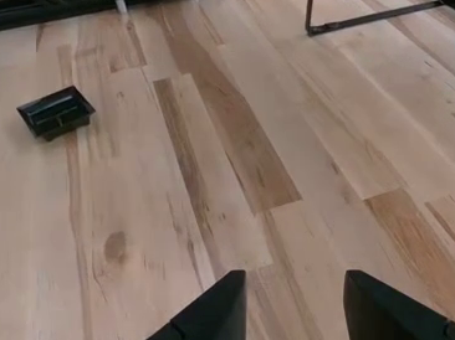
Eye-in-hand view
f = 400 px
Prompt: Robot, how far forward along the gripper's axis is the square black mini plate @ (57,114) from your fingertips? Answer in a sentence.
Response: The remaining forward travel before the fingers are even with the square black mini plate @ (57,114) is 31.9 cm.

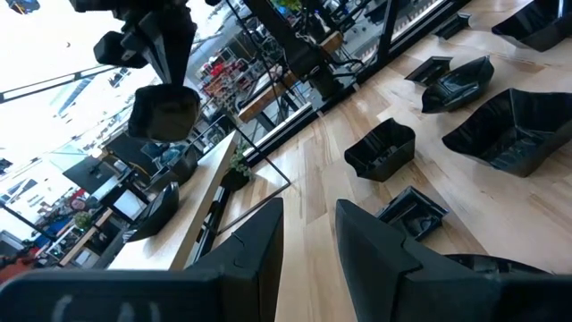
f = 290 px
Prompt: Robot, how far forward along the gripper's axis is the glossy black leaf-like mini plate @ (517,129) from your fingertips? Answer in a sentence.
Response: The remaining forward travel before the fingers are even with the glossy black leaf-like mini plate @ (517,129) is 20.4 cm.

